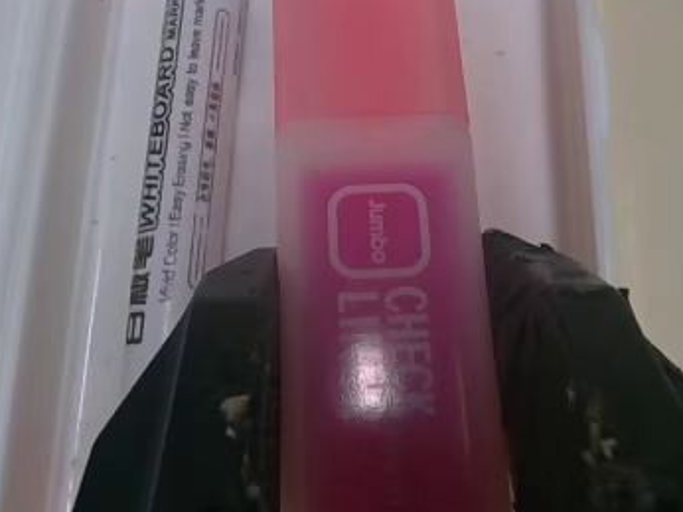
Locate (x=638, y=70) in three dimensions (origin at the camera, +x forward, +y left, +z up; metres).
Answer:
(0.126, -0.048, 0.030)

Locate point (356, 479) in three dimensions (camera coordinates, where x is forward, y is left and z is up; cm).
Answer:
(8.2, -0.1, -2.3)

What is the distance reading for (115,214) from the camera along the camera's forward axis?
132 mm

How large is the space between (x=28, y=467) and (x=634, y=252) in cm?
9.7

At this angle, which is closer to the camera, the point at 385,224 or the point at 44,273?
the point at 385,224

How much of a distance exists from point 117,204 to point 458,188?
0.06m

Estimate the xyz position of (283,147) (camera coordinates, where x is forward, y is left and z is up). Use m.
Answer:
(0.101, 0.008, 0.014)

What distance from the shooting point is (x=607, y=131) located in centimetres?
12.1

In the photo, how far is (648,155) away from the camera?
0.12 meters

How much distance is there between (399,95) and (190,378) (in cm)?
4.7

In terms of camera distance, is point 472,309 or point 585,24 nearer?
point 472,309

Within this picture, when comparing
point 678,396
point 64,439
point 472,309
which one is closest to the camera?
point 678,396

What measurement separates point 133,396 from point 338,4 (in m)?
0.06

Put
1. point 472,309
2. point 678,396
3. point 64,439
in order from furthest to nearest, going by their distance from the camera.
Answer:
point 64,439, point 472,309, point 678,396

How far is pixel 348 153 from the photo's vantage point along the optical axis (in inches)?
3.75

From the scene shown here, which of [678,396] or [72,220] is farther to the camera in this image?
[72,220]

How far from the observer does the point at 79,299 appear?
12.9cm

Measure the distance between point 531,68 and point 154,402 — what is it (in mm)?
86

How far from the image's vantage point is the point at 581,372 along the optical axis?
0.231 ft

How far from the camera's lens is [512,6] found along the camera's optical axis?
0.13 meters

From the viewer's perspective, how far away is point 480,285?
3.65 inches

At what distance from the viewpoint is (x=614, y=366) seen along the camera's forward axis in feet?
0.23
